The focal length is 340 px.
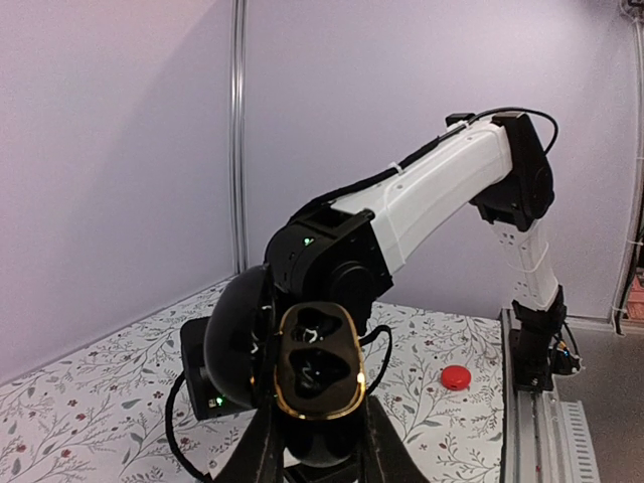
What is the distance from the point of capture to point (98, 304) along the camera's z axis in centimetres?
58.9

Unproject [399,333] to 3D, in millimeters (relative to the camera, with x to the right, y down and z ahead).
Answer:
(158, 188, 639)

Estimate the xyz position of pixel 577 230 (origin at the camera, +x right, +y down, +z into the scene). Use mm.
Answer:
(565, -13, 606)

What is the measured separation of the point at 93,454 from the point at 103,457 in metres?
0.016

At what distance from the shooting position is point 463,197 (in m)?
0.270

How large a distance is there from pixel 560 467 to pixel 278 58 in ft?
3.346

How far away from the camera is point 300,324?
0.098 meters

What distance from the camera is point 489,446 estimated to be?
1.116 feet

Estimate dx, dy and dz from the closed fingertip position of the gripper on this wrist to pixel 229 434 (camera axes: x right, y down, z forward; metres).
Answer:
(-0.114, 0.199, 0.285)

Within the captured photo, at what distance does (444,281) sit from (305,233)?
2.046 feet

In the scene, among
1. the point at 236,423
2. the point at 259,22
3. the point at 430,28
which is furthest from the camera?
the point at 259,22

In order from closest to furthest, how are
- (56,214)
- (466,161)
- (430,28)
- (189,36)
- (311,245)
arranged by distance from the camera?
(311,245)
(466,161)
(56,214)
(430,28)
(189,36)

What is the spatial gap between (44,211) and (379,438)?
65.0 centimetres

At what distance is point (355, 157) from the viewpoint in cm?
80.4

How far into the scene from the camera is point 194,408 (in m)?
0.195

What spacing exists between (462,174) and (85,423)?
548 millimetres

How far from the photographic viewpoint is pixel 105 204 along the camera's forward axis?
1.940 ft

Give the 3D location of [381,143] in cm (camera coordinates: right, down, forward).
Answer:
(14.6, -21.7, 76.8)

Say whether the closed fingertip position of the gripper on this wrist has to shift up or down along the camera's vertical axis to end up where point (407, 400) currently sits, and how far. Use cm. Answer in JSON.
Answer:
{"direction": "down", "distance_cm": 18.5}

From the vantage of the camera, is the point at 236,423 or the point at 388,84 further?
the point at 388,84

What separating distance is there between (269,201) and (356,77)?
15.97 inches

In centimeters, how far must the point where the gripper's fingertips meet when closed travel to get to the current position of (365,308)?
12.3

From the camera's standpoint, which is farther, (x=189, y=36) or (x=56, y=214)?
(x=189, y=36)

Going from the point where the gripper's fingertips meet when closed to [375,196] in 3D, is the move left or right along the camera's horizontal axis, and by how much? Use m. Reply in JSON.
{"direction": "right", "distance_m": 0.040}

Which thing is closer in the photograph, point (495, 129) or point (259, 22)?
point (495, 129)

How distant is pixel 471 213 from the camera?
0.709 meters

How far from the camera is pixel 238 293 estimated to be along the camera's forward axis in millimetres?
94
